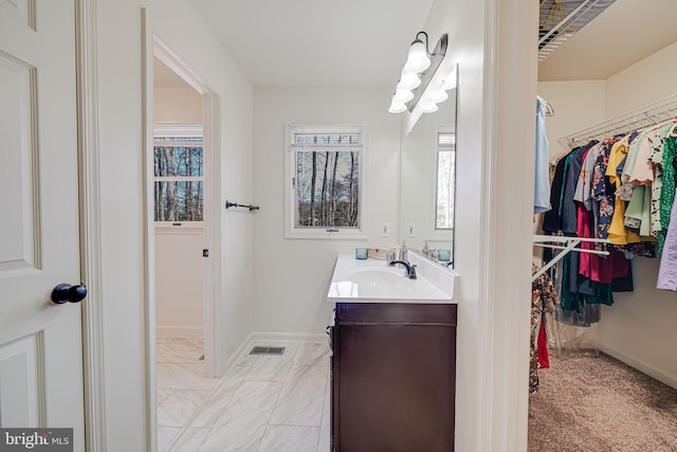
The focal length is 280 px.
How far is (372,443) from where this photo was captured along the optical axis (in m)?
1.23

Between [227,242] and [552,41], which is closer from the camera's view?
[552,41]

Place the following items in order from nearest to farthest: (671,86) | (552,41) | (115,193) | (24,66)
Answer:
(24,66), (115,193), (552,41), (671,86)

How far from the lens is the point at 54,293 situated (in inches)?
32.0

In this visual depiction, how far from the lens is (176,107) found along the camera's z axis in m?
2.61

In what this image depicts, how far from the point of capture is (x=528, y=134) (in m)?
0.92

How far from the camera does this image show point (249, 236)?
8.45 ft

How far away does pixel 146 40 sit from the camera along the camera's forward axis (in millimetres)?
1199

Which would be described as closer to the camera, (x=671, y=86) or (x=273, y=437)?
(x=273, y=437)

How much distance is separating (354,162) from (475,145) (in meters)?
1.72

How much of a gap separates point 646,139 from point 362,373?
6.55ft

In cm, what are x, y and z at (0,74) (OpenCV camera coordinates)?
(-85, -38, 69)

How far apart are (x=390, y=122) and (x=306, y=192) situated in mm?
1048

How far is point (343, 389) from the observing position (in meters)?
1.23

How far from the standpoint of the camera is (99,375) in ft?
3.16

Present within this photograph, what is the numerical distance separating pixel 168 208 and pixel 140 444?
2.02 metres

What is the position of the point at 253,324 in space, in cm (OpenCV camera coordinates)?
(-83, 96, 268)

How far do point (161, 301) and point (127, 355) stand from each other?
1795 mm

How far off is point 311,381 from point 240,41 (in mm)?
2523

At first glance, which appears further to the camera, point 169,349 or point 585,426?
point 169,349

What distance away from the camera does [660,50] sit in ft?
6.31

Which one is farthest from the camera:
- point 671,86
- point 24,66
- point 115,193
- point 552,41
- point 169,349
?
point 169,349

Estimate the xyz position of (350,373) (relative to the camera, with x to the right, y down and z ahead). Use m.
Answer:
(0.05, 0.66, 1.23)
